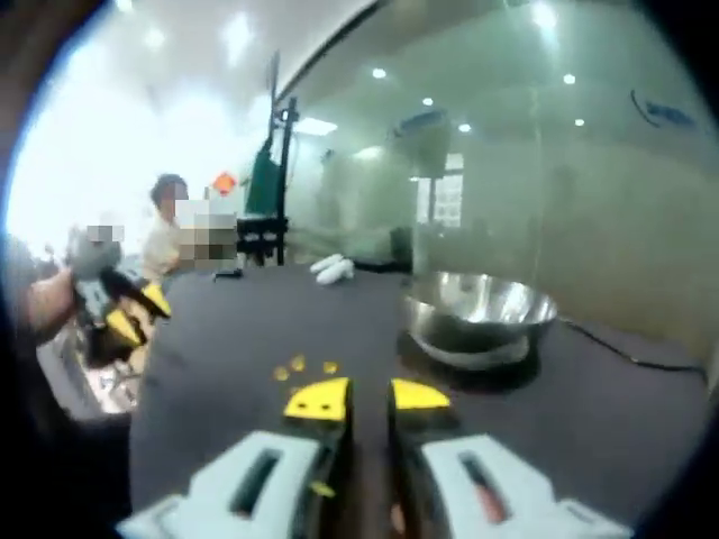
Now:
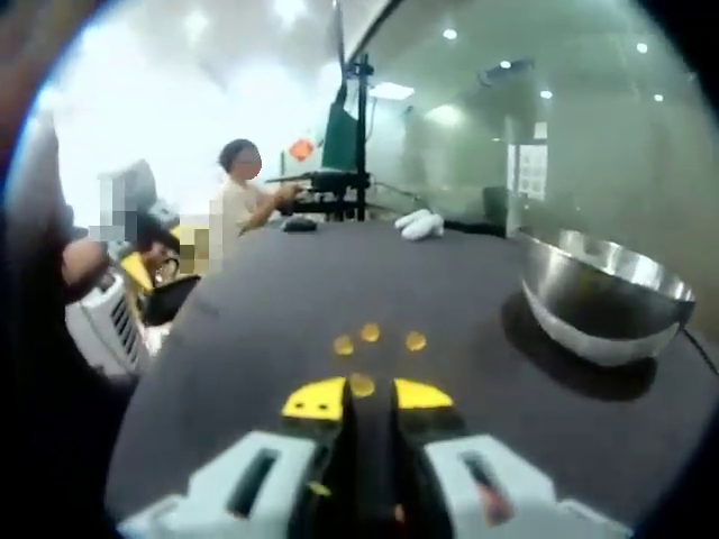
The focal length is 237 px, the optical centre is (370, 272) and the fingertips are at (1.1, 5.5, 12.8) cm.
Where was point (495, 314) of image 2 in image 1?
[392, 342]
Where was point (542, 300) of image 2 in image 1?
[418, 334]
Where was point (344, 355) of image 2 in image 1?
[282, 381]
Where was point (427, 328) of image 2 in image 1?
[338, 357]
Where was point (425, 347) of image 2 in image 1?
[336, 371]
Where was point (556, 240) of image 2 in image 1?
[433, 285]
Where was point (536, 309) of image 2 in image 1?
[416, 340]
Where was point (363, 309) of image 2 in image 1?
[290, 347]
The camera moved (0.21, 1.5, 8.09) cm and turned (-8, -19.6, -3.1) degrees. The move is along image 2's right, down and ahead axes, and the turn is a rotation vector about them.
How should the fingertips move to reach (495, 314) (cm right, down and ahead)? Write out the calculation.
Same point in image 1: (392, 342)
Lens distortion: too large to triangulate
Estimated depth ~ 21.8 cm
Right of the camera ~ 13.0 cm
Down from the camera ~ 4.4 cm
Offset = (right, down, depth) - fingertips = (13.0, 4.4, 21.8) - (1.1, 5.5, 12.8) = (11.9, -1.1, 9.0) cm
Is that point where the fingertips would close? no
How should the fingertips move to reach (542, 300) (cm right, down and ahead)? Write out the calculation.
Same point in image 1: (418, 334)
Lens distortion: too large to triangulate
Estimated depth ~ 14.0 cm
Right of the camera ~ 12.6 cm
Down from the camera ~ 2.0 cm
Offset = (right, down, depth) - fingertips = (12.6, 2.0, 14.0) - (1.1, 5.5, 12.8) = (11.5, -3.5, 1.2) cm
Is that point where the fingertips would close? no
